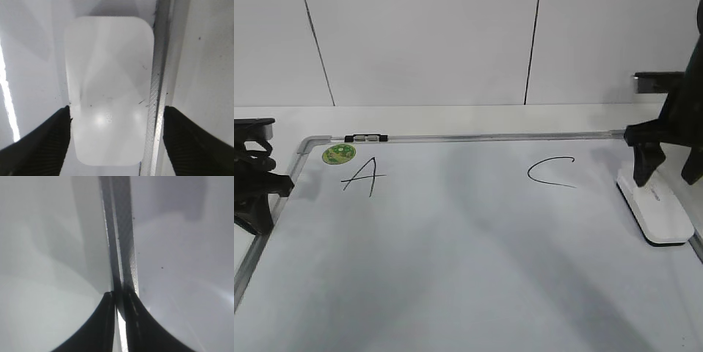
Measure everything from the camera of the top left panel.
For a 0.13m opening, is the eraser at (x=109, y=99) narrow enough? yes
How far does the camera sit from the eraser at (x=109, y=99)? 0.133m
